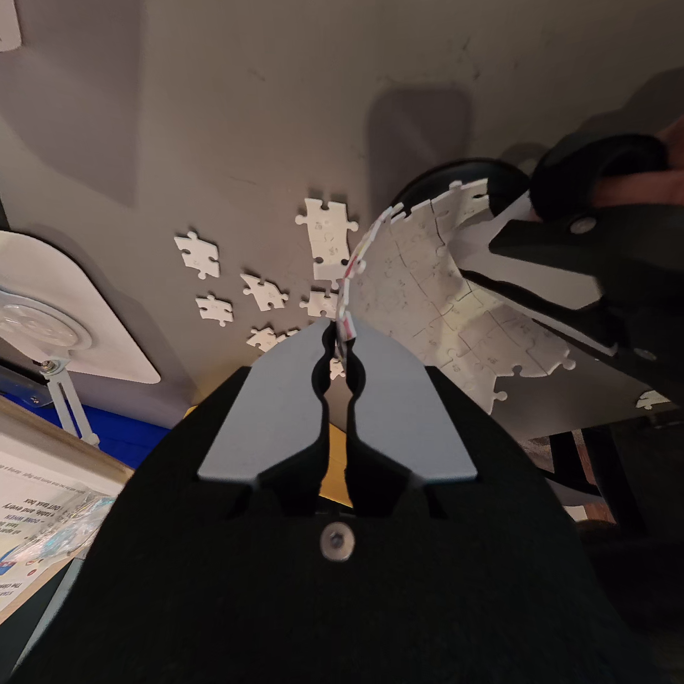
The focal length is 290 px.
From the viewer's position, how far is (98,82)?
0.14m

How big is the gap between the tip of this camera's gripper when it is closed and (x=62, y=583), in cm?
471.3

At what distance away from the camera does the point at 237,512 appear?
2.29 inches

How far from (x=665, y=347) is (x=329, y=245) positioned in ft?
0.53

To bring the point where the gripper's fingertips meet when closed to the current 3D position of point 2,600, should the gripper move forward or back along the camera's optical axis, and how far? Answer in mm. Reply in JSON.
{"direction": "forward", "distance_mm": 121}

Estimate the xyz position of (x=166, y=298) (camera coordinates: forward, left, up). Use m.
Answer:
(0.253, 0.154, 0.038)

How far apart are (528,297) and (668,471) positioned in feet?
1.08

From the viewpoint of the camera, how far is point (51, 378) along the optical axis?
33.0 cm

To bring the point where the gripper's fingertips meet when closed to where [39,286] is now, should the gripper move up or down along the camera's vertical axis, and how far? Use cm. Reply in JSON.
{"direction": "up", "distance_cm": 3.9}

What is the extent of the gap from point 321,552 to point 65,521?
326 mm

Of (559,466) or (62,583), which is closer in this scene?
(559,466)

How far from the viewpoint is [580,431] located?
22.55 inches

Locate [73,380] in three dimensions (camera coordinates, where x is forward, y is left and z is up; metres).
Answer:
(0.423, 0.395, -0.057)

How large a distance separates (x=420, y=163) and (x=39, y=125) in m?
0.20

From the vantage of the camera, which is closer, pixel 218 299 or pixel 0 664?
pixel 218 299

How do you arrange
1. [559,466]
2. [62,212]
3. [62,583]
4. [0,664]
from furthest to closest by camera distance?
[62,583]
[0,664]
[559,466]
[62,212]

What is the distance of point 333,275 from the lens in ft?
0.67

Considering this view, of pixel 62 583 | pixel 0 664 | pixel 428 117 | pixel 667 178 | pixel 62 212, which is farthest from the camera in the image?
pixel 62 583

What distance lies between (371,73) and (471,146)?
5.6 cm

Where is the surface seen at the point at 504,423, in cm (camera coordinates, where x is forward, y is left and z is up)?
(36.4, -20.7, -10.4)

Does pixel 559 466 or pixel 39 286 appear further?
pixel 559 466

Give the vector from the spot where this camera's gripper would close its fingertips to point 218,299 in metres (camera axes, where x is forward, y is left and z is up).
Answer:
(0.103, 0.104, 0.026)

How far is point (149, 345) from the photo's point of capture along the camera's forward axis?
320mm

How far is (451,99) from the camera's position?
12.6 centimetres

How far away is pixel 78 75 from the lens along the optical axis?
0.14 metres

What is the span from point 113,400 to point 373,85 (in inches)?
22.08

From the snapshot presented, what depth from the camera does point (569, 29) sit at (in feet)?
0.35
